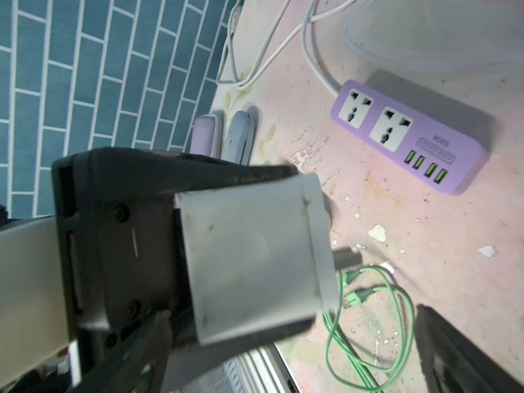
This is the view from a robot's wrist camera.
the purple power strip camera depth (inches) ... 9
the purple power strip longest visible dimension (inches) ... 6
